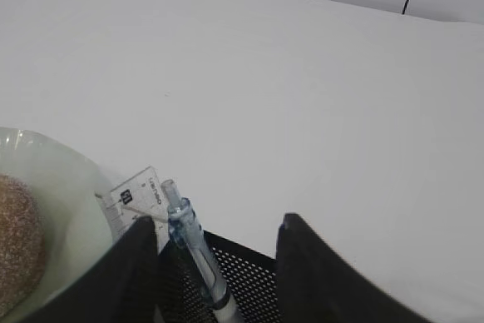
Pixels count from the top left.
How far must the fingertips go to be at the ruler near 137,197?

5.6 centimetres.

